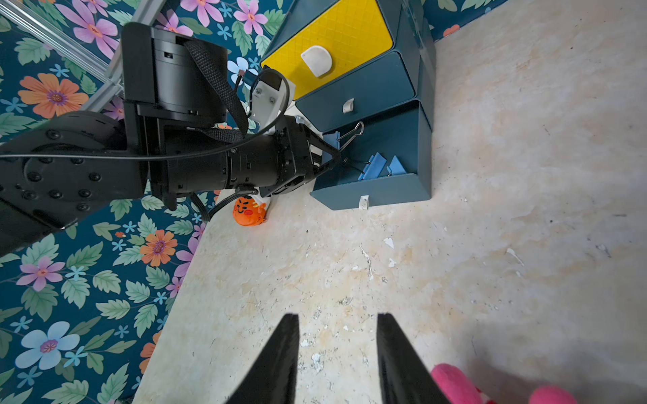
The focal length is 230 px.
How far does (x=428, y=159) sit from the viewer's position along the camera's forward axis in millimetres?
327

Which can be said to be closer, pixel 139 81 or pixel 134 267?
pixel 139 81

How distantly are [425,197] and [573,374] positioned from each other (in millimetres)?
199

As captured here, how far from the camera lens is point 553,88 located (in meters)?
0.286

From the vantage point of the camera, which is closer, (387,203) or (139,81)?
(139,81)

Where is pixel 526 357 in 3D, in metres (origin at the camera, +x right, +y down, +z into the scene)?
(0.169, 0.132, 0.198)

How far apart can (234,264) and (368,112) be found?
1.432ft

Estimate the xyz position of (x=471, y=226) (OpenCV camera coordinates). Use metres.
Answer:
(0.165, 0.033, 0.271)

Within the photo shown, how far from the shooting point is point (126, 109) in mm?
153

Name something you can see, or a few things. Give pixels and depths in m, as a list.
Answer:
- table (489,245): 0.252 m

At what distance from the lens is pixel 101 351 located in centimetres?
58.0

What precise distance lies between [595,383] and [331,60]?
1.268 feet

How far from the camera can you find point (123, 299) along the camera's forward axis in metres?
0.630

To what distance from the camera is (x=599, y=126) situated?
0.241 m

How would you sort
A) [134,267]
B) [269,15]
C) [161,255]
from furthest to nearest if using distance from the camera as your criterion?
[161,255] → [134,267] → [269,15]

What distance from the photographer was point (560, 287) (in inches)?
8.06

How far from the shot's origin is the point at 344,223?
1.274 ft

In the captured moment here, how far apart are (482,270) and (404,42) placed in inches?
10.79
